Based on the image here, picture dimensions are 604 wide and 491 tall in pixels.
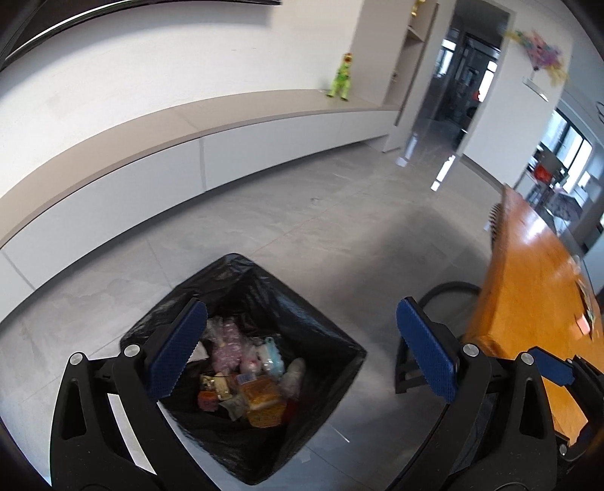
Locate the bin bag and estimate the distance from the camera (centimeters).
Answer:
(321,329), 39.7 centimeters

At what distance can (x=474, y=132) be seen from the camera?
1823 millimetres

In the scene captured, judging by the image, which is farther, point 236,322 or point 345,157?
point 345,157

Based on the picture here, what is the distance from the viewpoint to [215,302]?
1.451 ft

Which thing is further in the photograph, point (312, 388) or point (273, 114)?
point (273, 114)

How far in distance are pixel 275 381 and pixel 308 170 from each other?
0.940 meters

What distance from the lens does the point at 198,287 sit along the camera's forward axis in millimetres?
395

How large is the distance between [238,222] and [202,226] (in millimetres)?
128

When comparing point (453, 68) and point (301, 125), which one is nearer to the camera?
point (301, 125)

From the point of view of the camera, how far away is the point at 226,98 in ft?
2.286

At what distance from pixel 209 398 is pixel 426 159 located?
2034mm

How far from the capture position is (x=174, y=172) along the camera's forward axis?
0.514m

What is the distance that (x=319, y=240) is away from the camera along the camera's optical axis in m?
0.830

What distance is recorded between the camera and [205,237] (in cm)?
74.2

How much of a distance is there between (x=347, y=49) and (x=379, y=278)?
3.792 ft

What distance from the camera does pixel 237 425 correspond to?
327 millimetres

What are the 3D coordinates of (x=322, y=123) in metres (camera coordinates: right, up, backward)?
(0.080, 0.455, -0.816)

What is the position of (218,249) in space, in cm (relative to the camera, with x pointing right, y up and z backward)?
(-27.2, -2.3, -72.2)
